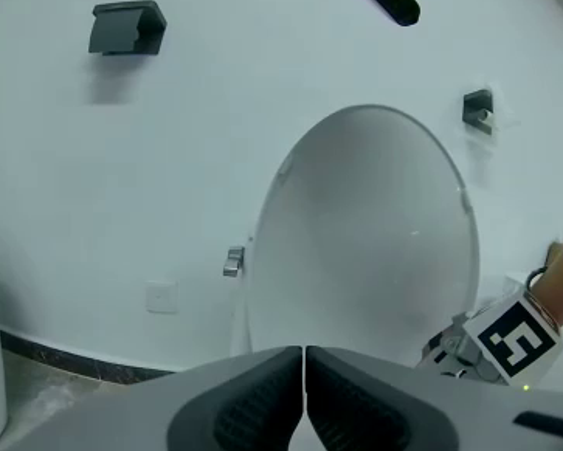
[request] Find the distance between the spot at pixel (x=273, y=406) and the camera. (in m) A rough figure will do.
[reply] 0.08
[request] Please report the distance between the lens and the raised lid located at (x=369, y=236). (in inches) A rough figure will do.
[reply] 13
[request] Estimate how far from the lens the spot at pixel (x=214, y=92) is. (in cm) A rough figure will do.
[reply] 58
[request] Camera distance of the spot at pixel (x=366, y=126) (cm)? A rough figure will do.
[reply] 33
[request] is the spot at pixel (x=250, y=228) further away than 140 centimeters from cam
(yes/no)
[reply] No
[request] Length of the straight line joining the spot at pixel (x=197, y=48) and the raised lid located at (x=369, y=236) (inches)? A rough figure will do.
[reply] 27
